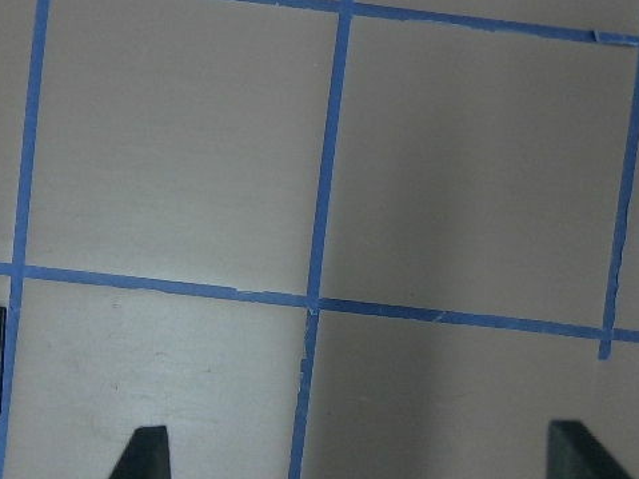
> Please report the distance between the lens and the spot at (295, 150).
The camera is 49.6 centimetres from the spot at (295, 150).
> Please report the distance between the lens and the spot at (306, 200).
The camera is 49.9 centimetres from the spot at (306, 200).
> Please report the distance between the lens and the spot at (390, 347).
The camera is 51.0 centimetres from the spot at (390, 347).
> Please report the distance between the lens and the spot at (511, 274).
The camera is 51.0 centimetres from the spot at (511, 274).
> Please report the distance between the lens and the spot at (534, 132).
The camera is 50.2 centimetres from the spot at (534, 132).
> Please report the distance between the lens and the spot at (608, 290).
The camera is 51.4 centimetres from the spot at (608, 290).
